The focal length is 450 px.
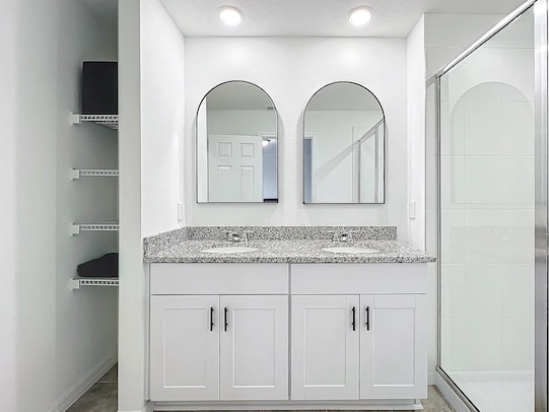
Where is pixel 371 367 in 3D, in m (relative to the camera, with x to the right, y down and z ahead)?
(0.53, 0.87, 2.43)

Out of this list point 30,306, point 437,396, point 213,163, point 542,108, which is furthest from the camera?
point 213,163

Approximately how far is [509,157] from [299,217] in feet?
5.08

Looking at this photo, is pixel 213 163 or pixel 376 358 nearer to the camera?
pixel 376 358

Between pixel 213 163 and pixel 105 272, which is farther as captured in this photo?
pixel 213 163

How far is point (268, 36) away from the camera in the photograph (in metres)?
3.11

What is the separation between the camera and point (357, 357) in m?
2.43

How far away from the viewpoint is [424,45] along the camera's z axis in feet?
9.02

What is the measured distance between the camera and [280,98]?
316cm

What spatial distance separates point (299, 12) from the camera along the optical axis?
2720 mm

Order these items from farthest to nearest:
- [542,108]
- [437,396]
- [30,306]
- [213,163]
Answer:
[213,163]
[437,396]
[30,306]
[542,108]

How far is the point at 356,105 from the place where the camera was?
313 centimetres

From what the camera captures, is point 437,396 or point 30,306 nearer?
point 30,306

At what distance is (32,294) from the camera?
2226 mm

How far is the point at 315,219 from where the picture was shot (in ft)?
10.4

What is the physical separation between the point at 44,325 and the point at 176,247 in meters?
0.81

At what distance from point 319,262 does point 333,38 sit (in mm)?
1645

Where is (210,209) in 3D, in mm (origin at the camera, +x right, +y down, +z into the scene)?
(-453, 25, 3219)

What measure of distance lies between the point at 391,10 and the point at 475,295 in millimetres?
1716

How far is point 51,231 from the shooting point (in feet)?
7.83

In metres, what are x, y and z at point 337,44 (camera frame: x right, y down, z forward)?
(0.44, -1.14, 3.12)

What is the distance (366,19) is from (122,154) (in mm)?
1671

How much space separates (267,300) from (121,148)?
1.11m
